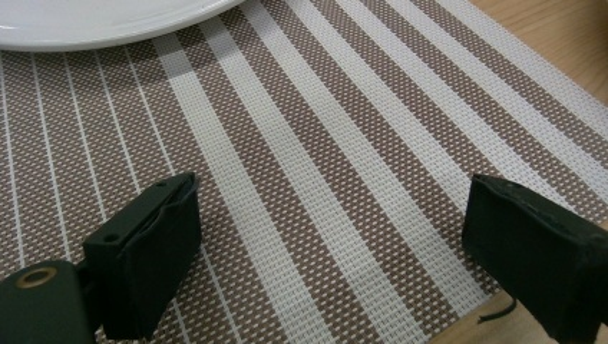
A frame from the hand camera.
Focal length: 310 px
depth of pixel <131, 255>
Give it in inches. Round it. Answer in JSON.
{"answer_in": 2}
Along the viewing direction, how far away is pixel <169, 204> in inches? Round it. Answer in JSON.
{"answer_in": 3}
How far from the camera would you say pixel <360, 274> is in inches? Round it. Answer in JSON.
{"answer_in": 4}
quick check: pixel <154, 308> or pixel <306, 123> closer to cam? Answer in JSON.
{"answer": "pixel <154, 308>"}
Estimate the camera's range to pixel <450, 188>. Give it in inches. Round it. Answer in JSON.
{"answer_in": 4}
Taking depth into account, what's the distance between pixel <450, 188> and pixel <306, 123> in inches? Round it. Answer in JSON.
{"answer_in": 2}
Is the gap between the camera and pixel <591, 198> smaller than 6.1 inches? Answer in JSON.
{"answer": true}
